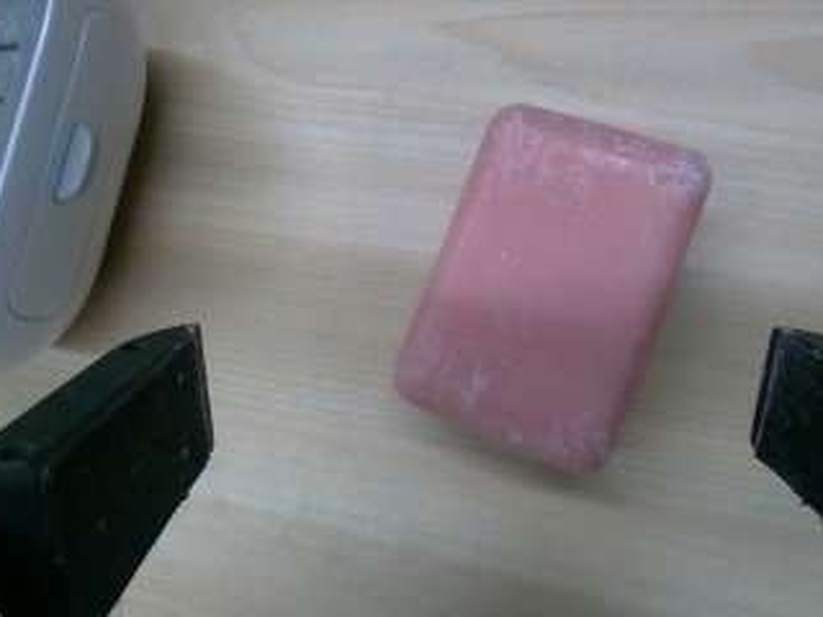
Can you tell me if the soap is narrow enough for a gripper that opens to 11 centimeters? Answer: yes
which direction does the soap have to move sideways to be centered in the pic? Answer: left
